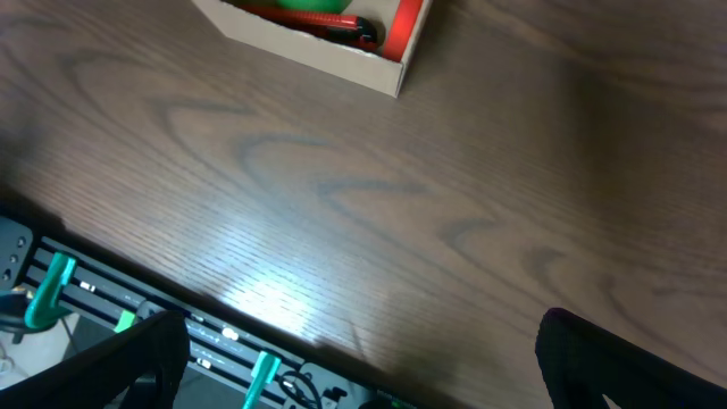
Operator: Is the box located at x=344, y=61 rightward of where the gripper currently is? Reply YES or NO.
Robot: NO.
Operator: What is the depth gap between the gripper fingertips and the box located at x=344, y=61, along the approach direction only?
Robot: About 0.267 m.
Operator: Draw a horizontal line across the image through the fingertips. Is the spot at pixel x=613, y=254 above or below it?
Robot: Above.
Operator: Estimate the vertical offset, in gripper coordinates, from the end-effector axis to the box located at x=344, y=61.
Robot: 0.050 m up.
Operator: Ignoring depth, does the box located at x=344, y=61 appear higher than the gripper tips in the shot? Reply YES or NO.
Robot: YES.
